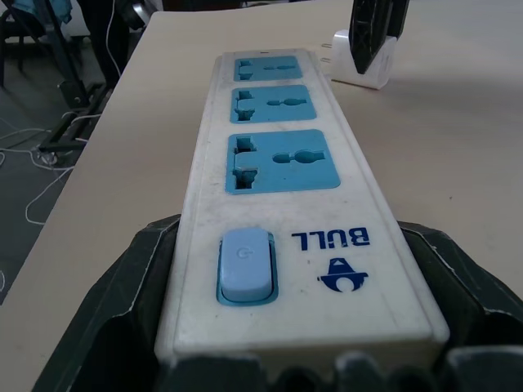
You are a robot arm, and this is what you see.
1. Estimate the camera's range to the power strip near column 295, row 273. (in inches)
Around 2.6 inches.
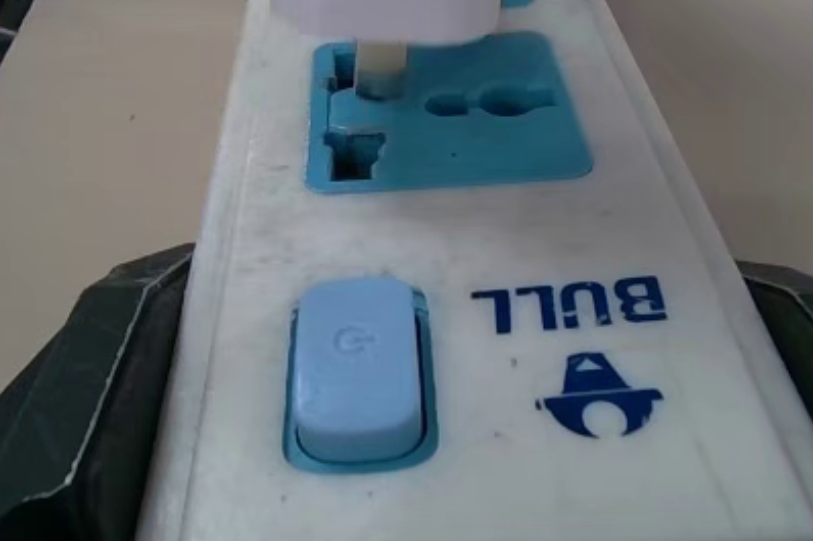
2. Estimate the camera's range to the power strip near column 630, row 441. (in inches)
Around 2.5 inches.
